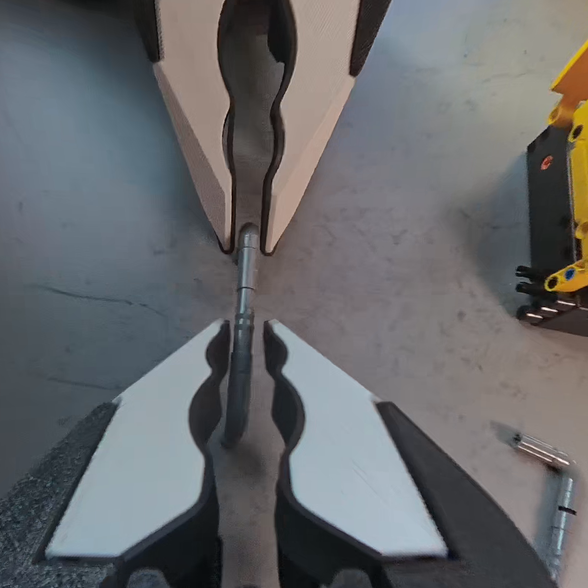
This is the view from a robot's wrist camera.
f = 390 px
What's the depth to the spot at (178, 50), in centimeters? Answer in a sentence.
From where the picture was taken, the spot at (178, 50) is about 13.7 cm away.

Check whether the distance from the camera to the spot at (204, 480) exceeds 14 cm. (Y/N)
N

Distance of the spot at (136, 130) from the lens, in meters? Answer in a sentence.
In this image, the depth of the spot at (136, 130) is roughly 0.201 m.

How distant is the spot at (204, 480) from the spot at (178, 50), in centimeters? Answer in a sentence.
In the real scene, the spot at (178, 50) and the spot at (204, 480) are separated by 13.2 cm, point to point.

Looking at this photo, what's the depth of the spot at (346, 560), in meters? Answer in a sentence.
The distance between the lens and the spot at (346, 560) is 0.060 m.

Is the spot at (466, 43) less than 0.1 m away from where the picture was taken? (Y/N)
N

